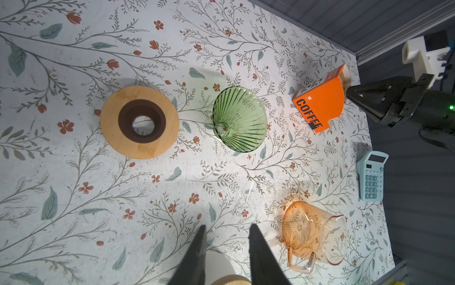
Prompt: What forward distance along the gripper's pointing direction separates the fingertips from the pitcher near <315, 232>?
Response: 0.134 m in the pointing direction.

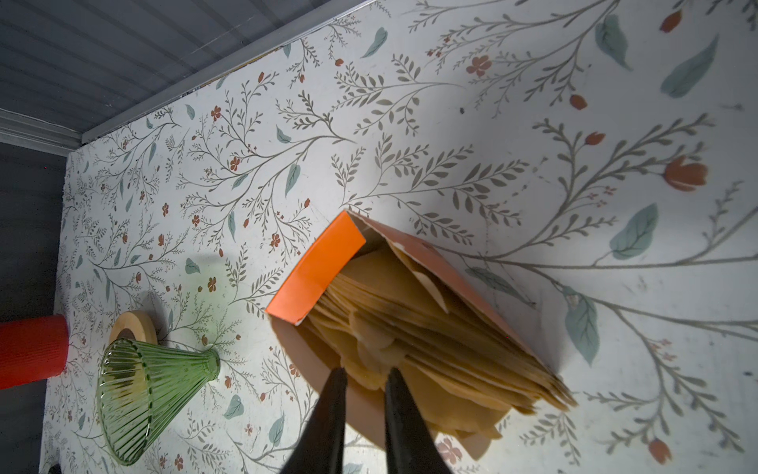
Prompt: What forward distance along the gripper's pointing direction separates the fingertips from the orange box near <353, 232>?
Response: 0.025 m in the pointing direction.

